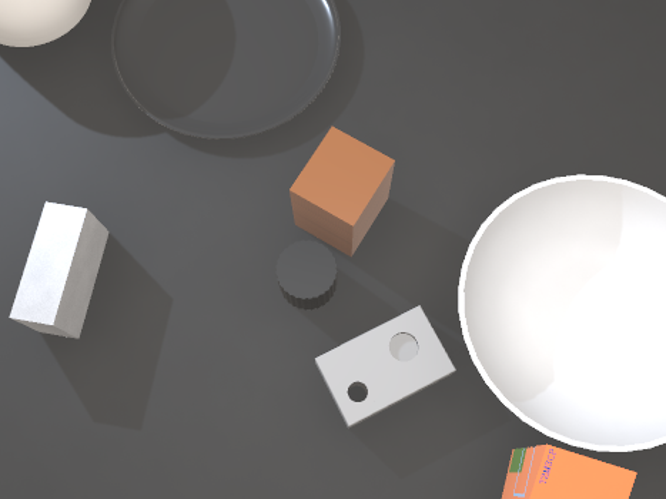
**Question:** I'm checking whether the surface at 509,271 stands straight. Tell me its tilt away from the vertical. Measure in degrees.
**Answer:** 60

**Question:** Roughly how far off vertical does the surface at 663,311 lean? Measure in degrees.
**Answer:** 62

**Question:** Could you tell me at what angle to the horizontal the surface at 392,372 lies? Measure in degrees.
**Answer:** 0

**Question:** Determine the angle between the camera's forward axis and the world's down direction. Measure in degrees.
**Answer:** 18

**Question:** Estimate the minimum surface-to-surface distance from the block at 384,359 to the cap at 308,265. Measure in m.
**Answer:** 0.029

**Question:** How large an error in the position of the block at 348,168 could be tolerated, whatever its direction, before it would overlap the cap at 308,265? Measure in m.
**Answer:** 0.009

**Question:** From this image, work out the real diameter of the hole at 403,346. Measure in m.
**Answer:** 0.017

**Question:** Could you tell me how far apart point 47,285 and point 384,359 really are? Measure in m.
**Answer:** 0.189

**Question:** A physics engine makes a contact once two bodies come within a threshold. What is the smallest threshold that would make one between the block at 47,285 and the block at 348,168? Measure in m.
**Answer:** 0.115

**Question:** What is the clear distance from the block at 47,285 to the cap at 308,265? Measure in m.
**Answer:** 0.110

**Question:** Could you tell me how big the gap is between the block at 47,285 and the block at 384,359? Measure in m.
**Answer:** 0.141

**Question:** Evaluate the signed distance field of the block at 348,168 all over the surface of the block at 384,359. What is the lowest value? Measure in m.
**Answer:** 0.048

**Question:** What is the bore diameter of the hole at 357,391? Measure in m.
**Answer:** 0.011

